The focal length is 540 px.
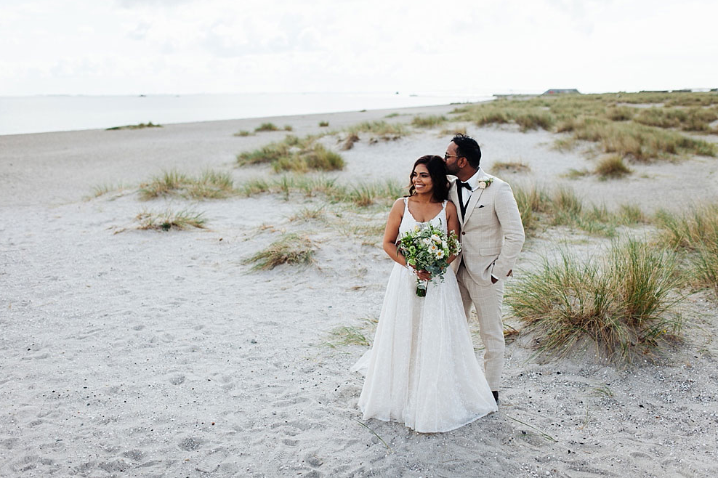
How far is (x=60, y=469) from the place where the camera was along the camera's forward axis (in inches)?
130

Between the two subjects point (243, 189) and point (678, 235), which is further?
point (243, 189)

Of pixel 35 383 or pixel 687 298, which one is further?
pixel 687 298

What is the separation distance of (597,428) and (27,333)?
515cm

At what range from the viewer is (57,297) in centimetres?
631

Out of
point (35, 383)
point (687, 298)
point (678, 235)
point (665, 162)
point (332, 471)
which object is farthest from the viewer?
point (665, 162)

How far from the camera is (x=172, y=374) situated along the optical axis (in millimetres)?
4498

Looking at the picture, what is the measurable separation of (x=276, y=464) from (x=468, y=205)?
202 centimetres

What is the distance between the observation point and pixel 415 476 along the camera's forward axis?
3223mm

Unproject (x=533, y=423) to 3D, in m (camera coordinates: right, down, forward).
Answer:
(1.20, 1.27, 3.74)

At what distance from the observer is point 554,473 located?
3.24m

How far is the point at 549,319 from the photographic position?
482 cm

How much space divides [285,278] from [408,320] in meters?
3.64

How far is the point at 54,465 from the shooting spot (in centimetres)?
333

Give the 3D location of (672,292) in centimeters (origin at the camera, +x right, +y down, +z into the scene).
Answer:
(320, 55, 555)

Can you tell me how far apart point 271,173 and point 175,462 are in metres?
12.1

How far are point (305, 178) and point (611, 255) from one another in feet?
26.5

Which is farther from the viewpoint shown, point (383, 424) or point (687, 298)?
point (687, 298)

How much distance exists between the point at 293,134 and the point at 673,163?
17350 mm

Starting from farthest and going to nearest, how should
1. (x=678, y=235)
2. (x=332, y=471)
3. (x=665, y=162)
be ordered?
(x=665, y=162), (x=678, y=235), (x=332, y=471)

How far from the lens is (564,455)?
3.39m

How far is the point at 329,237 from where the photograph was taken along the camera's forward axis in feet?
26.4

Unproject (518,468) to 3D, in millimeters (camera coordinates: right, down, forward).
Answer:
(962, 1383, 3279)
